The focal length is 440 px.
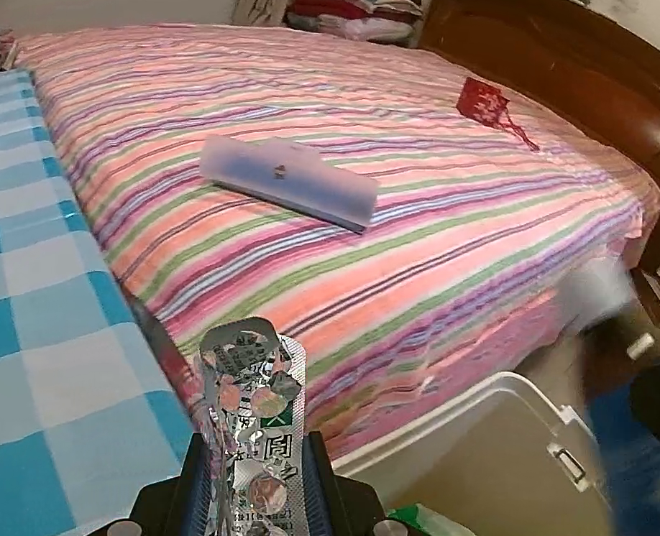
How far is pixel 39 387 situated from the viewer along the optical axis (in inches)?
7.55

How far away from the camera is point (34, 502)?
14.3cm

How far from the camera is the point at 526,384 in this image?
0.288m

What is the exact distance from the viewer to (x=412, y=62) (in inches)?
63.22

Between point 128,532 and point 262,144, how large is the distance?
33.1 centimetres

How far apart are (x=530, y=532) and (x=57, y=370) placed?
35.0 centimetres

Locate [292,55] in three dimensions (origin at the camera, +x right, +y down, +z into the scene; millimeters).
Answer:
(-76, -558, 1064)

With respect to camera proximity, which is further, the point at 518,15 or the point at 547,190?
the point at 518,15

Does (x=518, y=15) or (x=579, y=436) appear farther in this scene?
(x=518, y=15)

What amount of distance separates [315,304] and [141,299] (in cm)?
13.1

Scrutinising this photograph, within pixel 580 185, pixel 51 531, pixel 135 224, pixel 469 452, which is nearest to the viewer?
pixel 51 531

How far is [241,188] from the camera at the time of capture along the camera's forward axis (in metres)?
0.383

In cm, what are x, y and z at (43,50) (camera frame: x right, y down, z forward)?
(-66.6, -58.5, 84.1)

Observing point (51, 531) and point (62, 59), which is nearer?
point (51, 531)

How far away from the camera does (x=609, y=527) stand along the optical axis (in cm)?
22.3

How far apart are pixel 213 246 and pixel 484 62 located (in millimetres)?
2227

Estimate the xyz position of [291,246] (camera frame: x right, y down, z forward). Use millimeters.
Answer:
(-29, -17, 342)

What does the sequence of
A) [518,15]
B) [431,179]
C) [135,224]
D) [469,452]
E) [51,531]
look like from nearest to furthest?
[51,531], [469,452], [135,224], [431,179], [518,15]

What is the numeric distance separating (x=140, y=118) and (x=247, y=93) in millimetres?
205

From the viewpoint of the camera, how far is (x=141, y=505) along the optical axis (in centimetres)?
7.8

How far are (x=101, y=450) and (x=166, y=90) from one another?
600 millimetres

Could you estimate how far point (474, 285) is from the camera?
1.408ft

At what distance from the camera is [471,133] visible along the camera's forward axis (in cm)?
84.9
